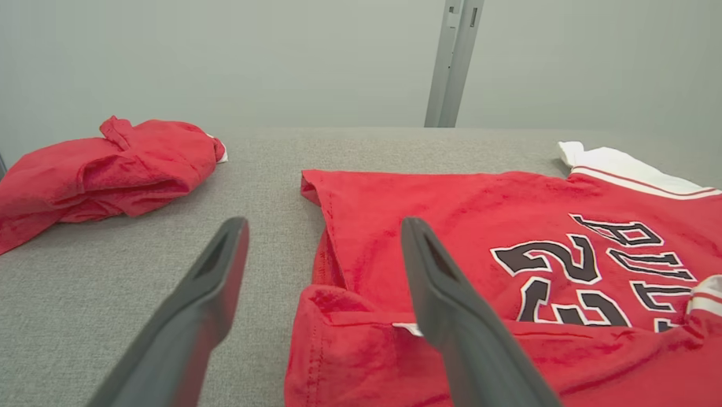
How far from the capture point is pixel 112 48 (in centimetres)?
69.9

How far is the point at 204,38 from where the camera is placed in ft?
2.38

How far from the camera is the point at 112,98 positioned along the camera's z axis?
747mm

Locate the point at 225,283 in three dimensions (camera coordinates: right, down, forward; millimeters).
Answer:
(-29, 18, 80)

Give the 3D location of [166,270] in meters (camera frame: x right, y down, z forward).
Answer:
(-0.143, 0.049, 0.266)

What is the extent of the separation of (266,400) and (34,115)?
0.89m

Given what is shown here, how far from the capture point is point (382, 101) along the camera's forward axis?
0.86 meters

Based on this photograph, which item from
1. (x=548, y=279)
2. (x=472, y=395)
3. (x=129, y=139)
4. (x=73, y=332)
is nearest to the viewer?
(x=472, y=395)

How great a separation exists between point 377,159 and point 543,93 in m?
0.64

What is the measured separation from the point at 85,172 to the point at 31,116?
710mm

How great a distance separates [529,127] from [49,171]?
3.106ft

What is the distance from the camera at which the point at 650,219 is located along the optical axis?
370 millimetres

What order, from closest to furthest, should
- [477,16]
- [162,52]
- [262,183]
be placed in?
[262,183], [162,52], [477,16]

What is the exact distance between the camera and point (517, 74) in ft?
2.88

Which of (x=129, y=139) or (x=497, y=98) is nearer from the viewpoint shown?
(x=129, y=139)

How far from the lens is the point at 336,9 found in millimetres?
746

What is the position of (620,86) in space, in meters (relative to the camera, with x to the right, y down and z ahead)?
(0.578, -0.261, 0.934)

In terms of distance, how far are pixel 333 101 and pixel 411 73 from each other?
0.572ft

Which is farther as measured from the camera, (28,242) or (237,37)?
(237,37)

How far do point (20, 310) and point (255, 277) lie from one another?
16.1 centimetres

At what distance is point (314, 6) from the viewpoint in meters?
0.74

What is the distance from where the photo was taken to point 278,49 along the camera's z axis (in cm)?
76.4

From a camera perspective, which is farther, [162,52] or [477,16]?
[477,16]
